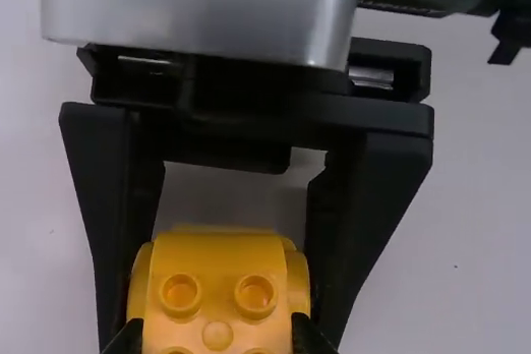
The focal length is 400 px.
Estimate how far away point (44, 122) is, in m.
0.196
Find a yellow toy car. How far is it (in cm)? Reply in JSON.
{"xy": [216, 353], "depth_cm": 8.1}
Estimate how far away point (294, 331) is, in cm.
8.3
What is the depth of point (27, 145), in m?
0.188
